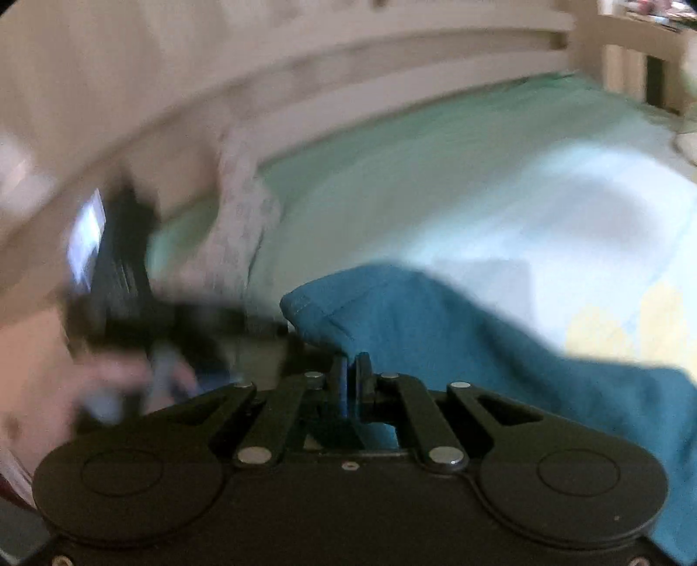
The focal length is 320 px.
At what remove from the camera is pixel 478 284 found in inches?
11.42

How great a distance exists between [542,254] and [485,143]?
0.313 m

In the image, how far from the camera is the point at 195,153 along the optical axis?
507 millimetres

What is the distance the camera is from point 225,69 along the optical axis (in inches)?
17.29

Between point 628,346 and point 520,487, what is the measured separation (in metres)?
0.246

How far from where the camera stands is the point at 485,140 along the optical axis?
510 mm

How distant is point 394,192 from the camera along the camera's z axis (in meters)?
0.449

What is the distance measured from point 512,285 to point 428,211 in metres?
0.159

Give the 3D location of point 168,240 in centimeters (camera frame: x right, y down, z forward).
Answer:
(-34.8, -9.8, 54.3)

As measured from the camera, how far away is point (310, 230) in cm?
43.1

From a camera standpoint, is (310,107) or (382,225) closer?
(382,225)

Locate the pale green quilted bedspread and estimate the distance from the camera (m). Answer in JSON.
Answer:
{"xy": [479, 174], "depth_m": 0.431}

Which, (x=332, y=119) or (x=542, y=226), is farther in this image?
(x=332, y=119)

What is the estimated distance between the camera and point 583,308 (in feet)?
0.772

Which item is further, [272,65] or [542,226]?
[272,65]

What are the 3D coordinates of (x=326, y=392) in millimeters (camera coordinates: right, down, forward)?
(-8, 31, 97)

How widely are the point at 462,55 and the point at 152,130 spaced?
0.695 meters

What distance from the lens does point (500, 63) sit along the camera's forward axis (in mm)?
641

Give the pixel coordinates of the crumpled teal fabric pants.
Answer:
(501, 348)
